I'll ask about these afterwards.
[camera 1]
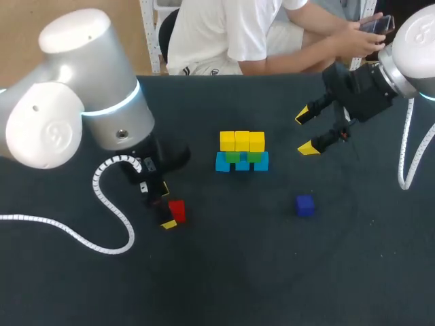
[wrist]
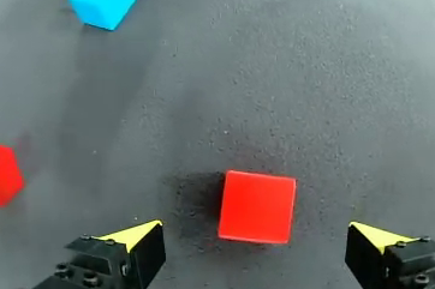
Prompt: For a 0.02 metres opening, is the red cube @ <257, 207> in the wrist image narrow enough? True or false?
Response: False.

